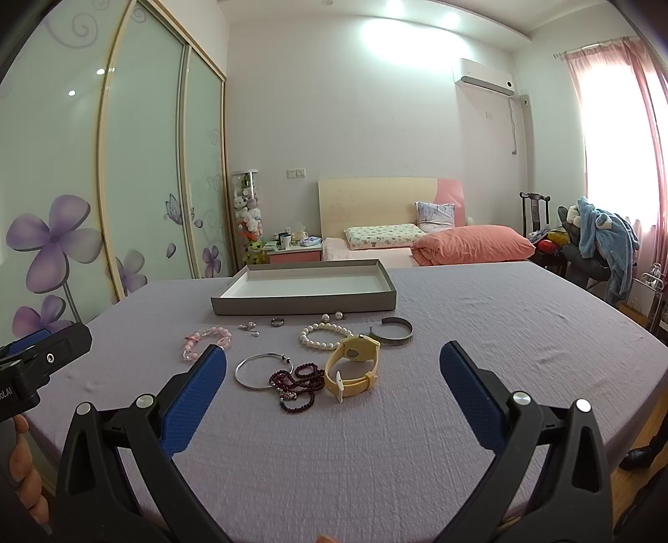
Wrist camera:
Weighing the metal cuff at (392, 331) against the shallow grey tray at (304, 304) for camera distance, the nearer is the metal cuff.
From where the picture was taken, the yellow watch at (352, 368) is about 28.2 centimetres away.
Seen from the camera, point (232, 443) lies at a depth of 17.9 centimetres.
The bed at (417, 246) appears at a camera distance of 166.5 centimetres.
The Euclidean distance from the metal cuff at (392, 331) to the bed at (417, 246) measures 142.1 centimetres.
